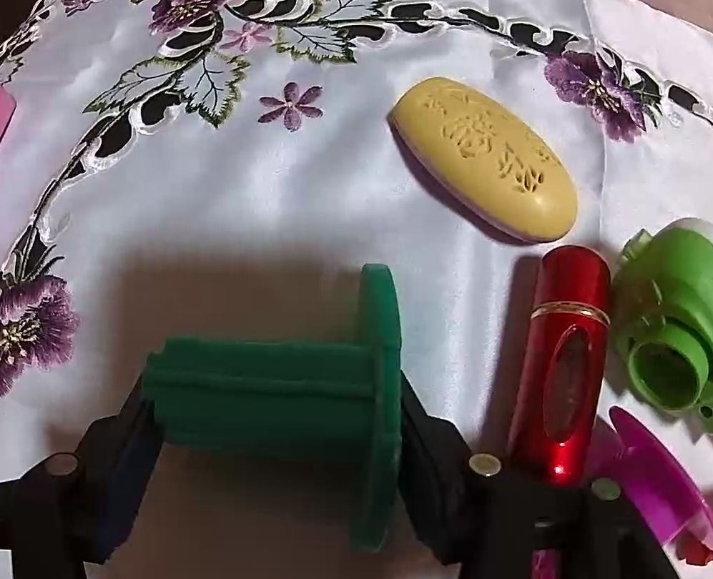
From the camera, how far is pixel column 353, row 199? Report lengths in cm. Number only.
15.1
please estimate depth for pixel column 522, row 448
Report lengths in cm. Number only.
10.7
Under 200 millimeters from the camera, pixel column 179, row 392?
Yes
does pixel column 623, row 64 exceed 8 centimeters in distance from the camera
Yes
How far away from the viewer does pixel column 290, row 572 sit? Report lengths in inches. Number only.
4.2
